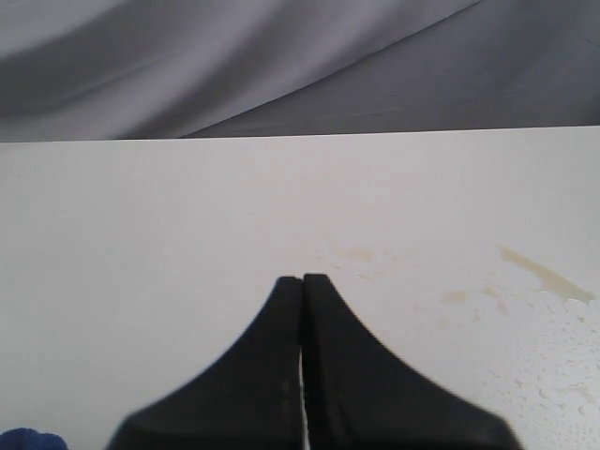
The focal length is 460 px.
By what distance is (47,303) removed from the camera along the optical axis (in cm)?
40.9

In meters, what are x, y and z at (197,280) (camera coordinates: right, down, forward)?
(-0.092, 0.070, 0.423)

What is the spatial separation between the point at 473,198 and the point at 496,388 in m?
0.260

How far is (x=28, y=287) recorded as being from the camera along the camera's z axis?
430 mm

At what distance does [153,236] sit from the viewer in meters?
0.490

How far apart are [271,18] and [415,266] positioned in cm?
89.0

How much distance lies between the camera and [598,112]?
51.10 inches

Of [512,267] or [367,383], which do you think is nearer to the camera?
[367,383]

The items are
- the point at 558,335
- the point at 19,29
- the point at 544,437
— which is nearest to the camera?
the point at 544,437

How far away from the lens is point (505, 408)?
0.299 metres

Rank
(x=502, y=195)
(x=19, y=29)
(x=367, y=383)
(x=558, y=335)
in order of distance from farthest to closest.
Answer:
(x=19, y=29), (x=502, y=195), (x=558, y=335), (x=367, y=383)

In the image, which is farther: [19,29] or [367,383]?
[19,29]

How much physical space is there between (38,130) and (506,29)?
125.9 centimetres

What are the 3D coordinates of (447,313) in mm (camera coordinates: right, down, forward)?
(120, 88, 372)

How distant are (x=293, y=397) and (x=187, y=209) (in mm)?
482

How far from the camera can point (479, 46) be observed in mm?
1209

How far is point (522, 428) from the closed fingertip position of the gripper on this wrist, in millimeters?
241

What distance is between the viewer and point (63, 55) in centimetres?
114.2

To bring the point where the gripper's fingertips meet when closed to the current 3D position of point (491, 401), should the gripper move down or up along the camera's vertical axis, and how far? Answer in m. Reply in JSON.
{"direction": "down", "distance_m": 0.097}

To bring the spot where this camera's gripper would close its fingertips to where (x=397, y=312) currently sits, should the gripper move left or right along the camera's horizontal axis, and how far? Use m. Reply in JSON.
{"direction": "right", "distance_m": 0.079}

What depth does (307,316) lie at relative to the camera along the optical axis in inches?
4.11

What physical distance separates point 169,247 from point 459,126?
1077 mm

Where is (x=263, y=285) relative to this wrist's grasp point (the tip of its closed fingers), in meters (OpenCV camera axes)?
(-0.032, 0.041, 0.293)

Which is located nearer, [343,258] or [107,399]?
[107,399]

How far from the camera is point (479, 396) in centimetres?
30.7

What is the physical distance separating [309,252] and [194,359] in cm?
15.5

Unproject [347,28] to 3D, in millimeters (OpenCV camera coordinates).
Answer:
(123, -441, 1163)
